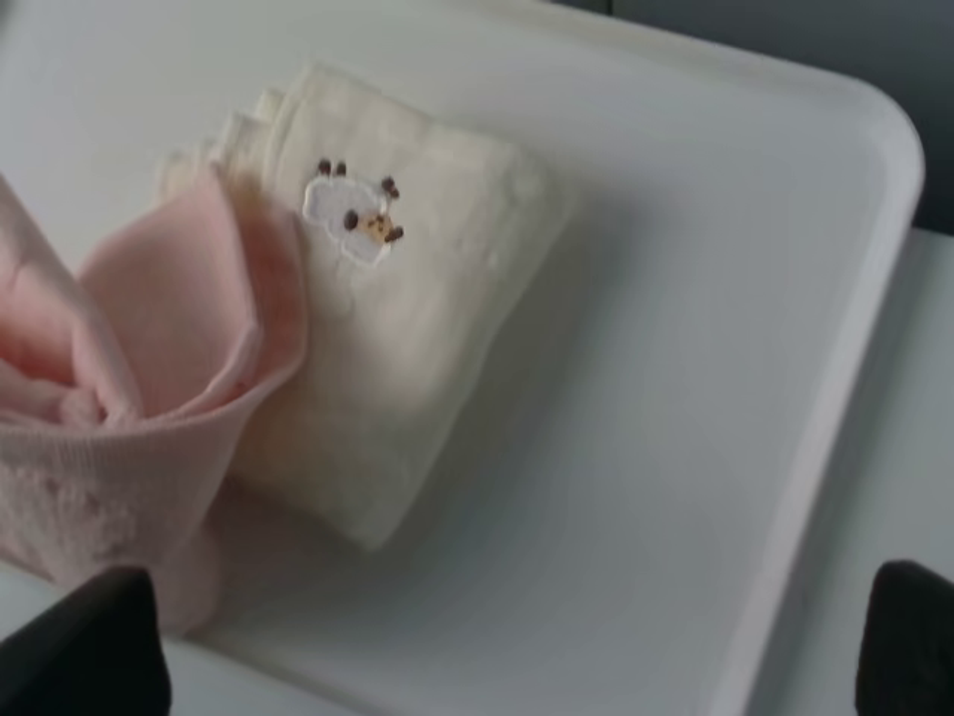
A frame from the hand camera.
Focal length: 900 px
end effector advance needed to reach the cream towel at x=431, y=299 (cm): 18.0
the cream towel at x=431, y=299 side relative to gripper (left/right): left
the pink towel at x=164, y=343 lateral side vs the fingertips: left
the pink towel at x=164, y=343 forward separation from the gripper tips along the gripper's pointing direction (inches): 6.8
